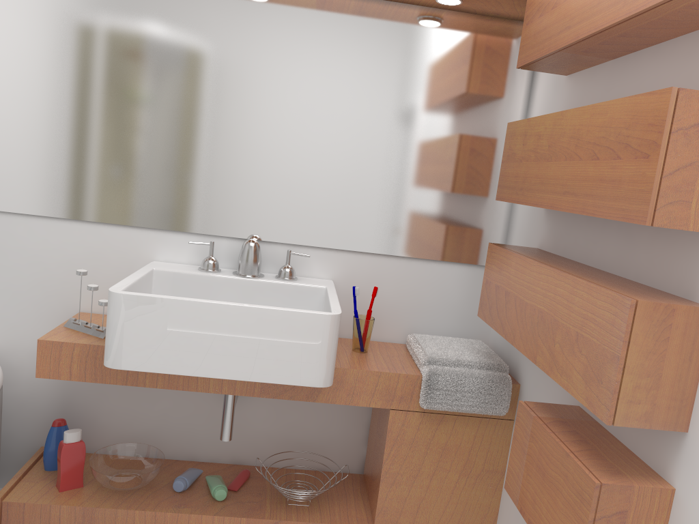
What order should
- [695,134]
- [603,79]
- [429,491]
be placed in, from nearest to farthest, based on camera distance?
1. [695,134]
2. [603,79]
3. [429,491]

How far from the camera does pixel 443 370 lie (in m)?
1.95

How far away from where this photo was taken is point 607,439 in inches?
54.6

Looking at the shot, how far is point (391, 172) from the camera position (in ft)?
7.20

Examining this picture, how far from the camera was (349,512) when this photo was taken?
2.09 metres

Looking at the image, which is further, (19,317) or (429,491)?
(19,317)

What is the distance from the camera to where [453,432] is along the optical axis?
1.99m

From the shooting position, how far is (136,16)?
2.05 meters

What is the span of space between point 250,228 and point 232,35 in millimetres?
668

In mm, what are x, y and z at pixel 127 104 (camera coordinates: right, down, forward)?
(-767, -543, 2089)

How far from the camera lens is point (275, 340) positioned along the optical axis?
170 centimetres

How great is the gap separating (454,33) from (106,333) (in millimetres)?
1521

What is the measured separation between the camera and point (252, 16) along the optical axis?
81.8 inches

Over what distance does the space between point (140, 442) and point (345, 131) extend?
1.39 meters

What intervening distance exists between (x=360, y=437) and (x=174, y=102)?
4.66 ft

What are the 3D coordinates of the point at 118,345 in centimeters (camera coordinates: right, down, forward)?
(-64, 23, 167)

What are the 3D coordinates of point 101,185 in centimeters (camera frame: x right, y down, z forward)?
(-87, -27, 212)

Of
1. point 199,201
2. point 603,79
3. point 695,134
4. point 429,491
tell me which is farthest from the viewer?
point 199,201

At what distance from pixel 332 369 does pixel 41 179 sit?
4.05 ft

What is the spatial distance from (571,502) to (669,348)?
0.38 meters

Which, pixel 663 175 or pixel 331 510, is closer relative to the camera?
pixel 663 175

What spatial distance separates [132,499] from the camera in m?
2.01

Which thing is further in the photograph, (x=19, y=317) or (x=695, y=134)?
(x=19, y=317)
